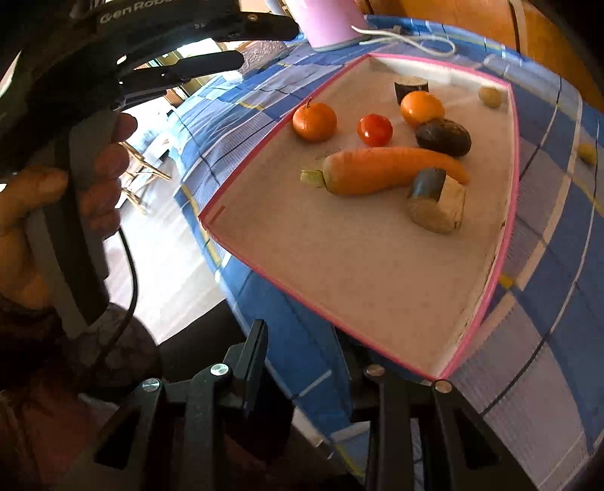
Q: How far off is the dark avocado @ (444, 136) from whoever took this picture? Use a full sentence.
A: The z-distance from the camera to the dark avocado @ (444, 136) is 11 centimeters.
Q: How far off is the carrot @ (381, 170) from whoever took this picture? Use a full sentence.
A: The z-distance from the camera to the carrot @ (381, 170) is 13 centimeters.
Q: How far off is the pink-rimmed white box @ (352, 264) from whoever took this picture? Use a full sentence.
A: The z-distance from the camera to the pink-rimmed white box @ (352, 264) is 13 centimeters.
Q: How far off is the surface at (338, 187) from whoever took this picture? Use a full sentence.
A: The z-distance from the camera to the surface at (338, 187) is 14 centimeters.
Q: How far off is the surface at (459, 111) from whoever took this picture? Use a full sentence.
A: The z-distance from the camera to the surface at (459, 111) is 14 centimeters.
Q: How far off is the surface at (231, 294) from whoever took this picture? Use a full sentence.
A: The z-distance from the camera to the surface at (231, 294) is 19 centimeters.
